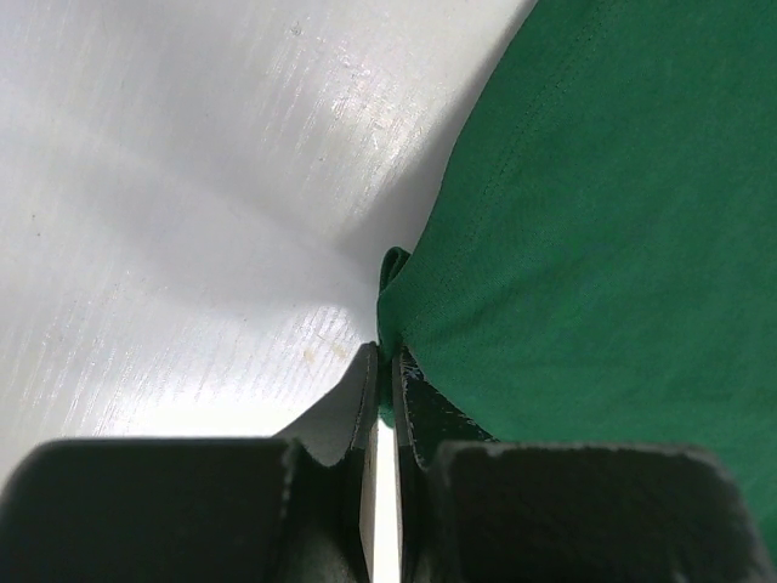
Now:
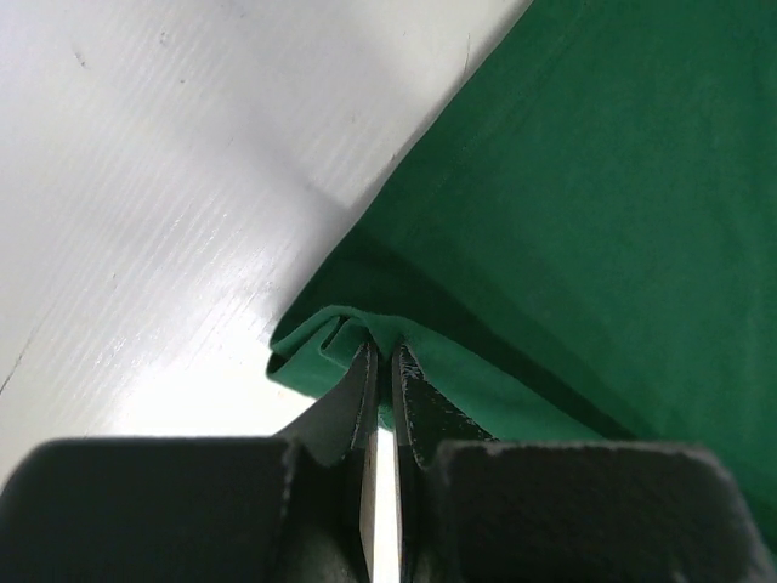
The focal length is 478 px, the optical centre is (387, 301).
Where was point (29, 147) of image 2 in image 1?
out of view
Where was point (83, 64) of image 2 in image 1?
out of view
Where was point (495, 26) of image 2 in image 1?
out of view
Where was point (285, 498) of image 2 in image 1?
on the gripper
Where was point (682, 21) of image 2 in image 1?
out of view
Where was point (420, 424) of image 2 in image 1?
on the gripper
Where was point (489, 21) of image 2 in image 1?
out of view
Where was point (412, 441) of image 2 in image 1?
on the gripper
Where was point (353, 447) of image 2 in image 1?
on the gripper
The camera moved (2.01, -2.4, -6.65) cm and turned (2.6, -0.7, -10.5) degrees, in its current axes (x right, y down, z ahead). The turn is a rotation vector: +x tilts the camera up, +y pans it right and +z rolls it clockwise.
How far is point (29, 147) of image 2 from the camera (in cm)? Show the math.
In image 1: out of view, so can't triangulate
Estimated depth ≈ 17.4 cm
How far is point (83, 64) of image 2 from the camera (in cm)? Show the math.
In image 1: out of view, so can't triangulate
Estimated depth ≈ 16.6 cm
